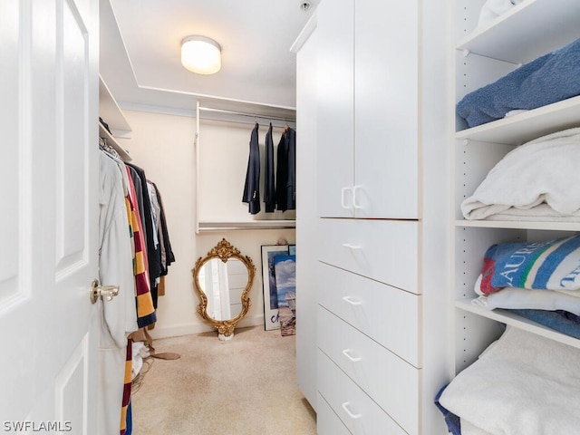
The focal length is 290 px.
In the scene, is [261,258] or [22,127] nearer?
[22,127]

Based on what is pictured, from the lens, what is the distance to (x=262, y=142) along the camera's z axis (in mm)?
3012

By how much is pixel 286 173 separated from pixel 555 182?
227cm

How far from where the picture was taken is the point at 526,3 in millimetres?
684

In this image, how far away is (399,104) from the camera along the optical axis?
92cm

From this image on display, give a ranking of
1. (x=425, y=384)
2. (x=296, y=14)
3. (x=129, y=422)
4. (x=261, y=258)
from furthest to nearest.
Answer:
(x=261, y=258) → (x=296, y=14) → (x=129, y=422) → (x=425, y=384)

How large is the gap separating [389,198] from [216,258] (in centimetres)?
230

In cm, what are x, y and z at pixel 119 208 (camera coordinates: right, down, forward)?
(-80, -4, 135)

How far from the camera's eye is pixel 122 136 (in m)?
2.64

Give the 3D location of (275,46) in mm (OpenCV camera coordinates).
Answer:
(-109, -1244, 2115)

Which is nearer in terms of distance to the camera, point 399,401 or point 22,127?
point 22,127

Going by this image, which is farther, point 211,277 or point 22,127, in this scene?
point 211,277

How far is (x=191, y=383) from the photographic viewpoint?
2.02 meters

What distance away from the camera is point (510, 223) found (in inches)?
29.1

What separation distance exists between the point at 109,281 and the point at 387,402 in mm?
1204

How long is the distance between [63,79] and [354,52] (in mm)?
974

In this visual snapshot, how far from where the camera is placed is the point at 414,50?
856 mm

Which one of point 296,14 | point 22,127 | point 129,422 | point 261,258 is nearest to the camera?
point 22,127

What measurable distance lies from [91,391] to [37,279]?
1.67ft

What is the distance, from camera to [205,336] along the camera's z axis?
2830mm

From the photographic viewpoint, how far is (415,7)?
85 centimetres

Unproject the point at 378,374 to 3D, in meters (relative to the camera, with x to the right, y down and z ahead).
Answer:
(0.30, 0.54, 1.00)

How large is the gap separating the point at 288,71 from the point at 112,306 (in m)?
2.17
